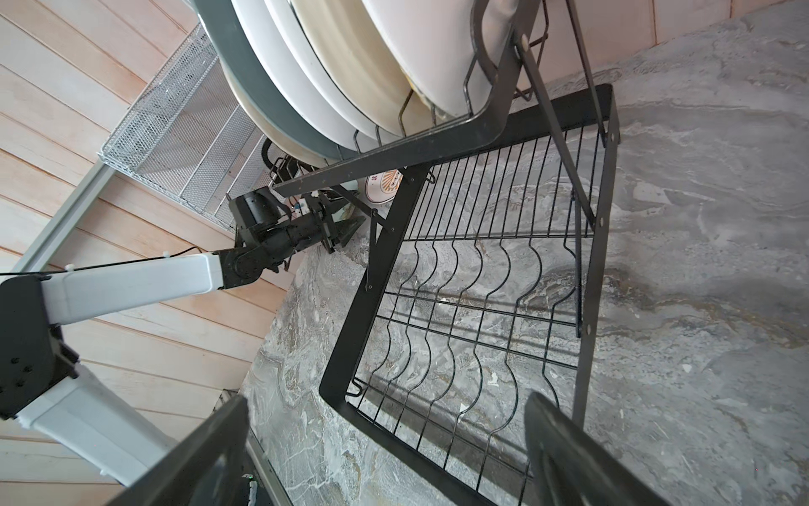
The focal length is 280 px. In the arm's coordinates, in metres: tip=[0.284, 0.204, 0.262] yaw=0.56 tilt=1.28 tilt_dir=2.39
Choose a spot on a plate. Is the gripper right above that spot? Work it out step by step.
Plate: pixel (434, 51)
Where the gripper would land: (574, 467)
Error right in the picture ≈ 0.059 m (as if seen from straight overhead; perspective puts the point's pixel left of the landing spot)
Error up in the picture ≈ 0.127 m
Picture right, in the arm's axes = (cos(yaw), sin(yaw)) = (cos(0.56), sin(0.56)) = (0.847, 0.531)
Picture up, in the arm's axes = (-sin(yaw), cos(yaw)) = (-0.531, 0.847)
Move = error right × picture right + error up × picture up = 0.059 × (0.847, 0.531) + 0.127 × (-0.531, 0.847) = (-0.017, 0.139) m
Goal = tip + move = (0.284, 0.204) + (-0.017, 0.139) = (0.267, 0.343) m
Length of the move = √((-0.017)² + 0.139²) = 0.140 m
Lined up (within 0.02 m)? 0.140 ≥ 0.02, so no
